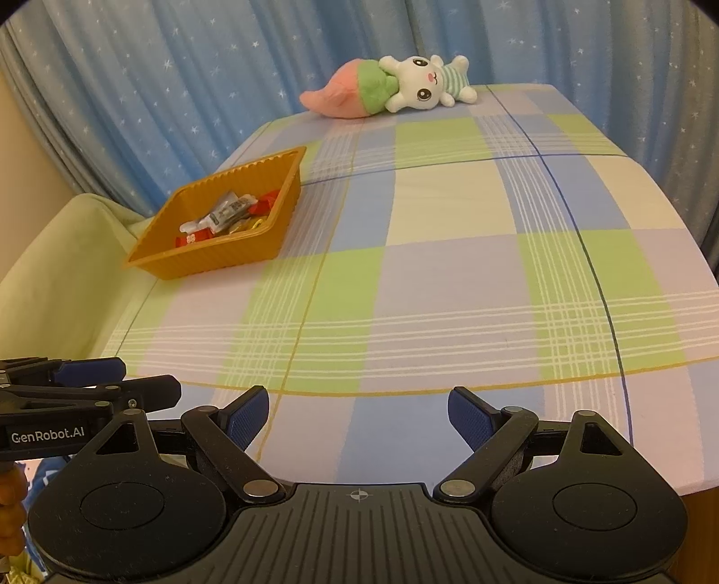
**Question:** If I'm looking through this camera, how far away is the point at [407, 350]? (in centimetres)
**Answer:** Estimated at 28.4 cm.

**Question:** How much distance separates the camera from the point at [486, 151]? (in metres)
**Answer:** Its depth is about 0.446 m.

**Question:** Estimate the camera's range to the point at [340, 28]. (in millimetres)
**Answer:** About 687 mm.

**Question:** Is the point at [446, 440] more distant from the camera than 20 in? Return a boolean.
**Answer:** False

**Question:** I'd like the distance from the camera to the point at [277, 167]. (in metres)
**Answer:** That's 0.488 m.

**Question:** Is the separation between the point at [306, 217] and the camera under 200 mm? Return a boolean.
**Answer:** False

